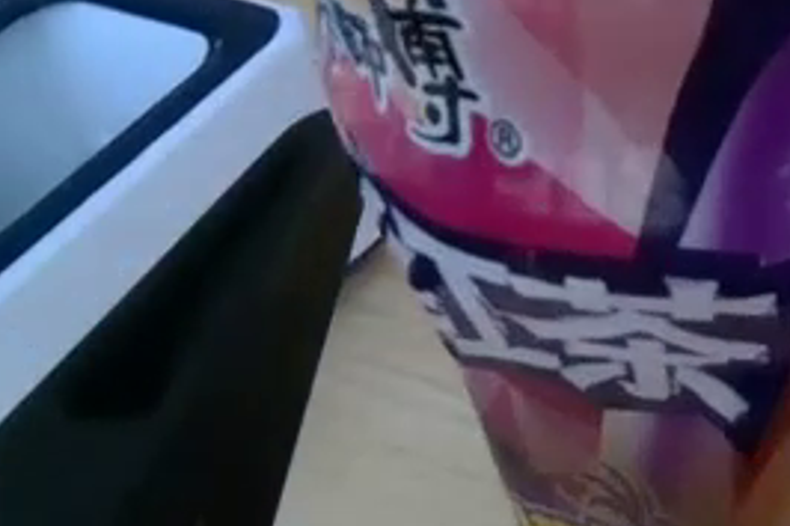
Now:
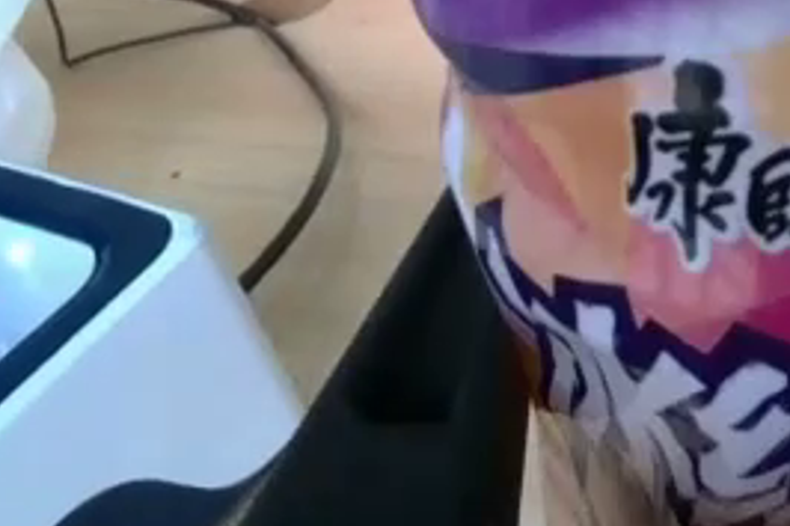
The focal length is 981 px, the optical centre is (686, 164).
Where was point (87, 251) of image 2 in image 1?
[201, 39]
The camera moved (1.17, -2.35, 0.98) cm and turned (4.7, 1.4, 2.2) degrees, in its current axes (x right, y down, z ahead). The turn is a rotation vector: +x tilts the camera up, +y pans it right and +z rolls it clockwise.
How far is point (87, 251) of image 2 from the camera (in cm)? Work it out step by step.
Same point in image 1: (201, 39)
Lens distortion: small
Corrected for the turn = (201, 39) rotated by (-4.7, -1.4, -2.2) degrees = (171, 138)
Disparity in y = 138 − 251 = -113 px
Pixels from centre = 138 − 164 = -26 px
Depth = (focal length × move down − pixels from centre × move ahead) / disparity = (981 × (-2.35) − (-26) × 0.98) / (-113) = (-2305.35 − (-25.48)) / (-113) = -2279.87 / (-113) = 20.2 cm
